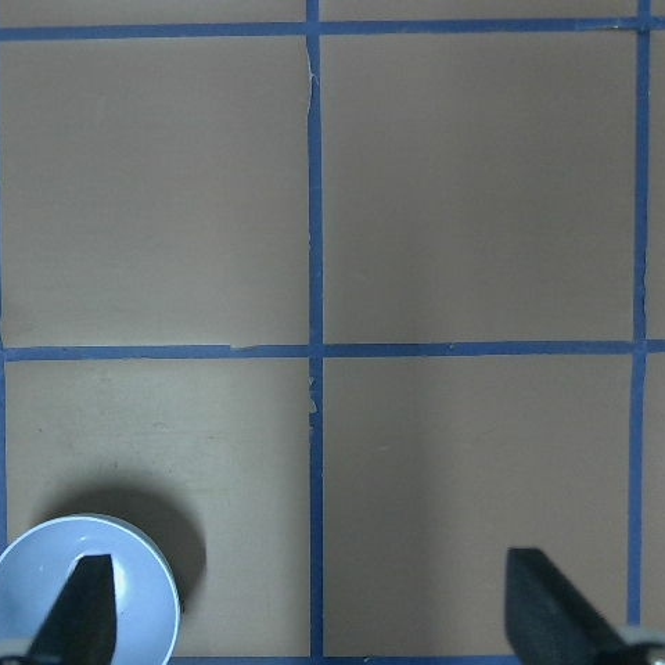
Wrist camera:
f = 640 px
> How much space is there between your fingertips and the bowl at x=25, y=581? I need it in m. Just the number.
0.378
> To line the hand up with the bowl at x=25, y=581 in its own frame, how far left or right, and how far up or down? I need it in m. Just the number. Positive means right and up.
-0.181, -0.154
